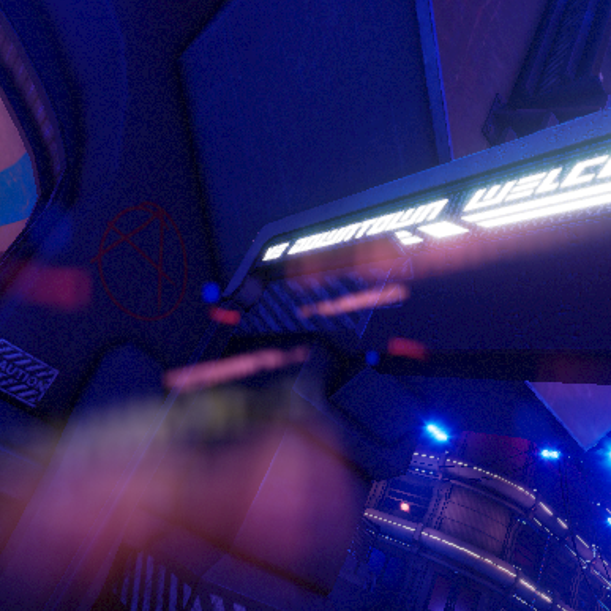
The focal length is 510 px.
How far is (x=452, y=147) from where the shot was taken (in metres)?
5.24

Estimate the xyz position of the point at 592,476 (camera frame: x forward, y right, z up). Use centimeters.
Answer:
(1554, 895, -535)

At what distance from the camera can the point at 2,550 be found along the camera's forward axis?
20.8ft

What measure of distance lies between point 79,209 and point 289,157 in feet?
12.0

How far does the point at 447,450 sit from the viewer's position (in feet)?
107

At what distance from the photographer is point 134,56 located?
27.9ft

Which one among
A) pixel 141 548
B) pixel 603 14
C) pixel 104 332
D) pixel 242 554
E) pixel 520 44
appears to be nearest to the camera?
pixel 603 14

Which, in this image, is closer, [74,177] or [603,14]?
[603,14]

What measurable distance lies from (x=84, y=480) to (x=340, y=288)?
4046 mm

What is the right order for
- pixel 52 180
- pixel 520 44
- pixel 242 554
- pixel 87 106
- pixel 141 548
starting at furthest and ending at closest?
pixel 52 180, pixel 87 106, pixel 141 548, pixel 242 554, pixel 520 44

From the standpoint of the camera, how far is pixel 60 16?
379 inches

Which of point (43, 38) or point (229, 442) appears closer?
point (229, 442)

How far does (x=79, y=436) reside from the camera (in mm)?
6495

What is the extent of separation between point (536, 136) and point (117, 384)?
20.3 feet

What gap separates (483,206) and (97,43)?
8.43 meters

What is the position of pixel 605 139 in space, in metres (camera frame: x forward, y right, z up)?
(2.86, 1.66, 0.91)

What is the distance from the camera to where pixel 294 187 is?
7.18 metres

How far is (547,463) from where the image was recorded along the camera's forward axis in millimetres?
33886

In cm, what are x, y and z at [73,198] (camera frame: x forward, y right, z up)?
(1008, -459, 209)

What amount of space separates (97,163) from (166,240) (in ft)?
6.71

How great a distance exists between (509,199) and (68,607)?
446cm

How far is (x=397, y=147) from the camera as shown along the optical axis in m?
5.77
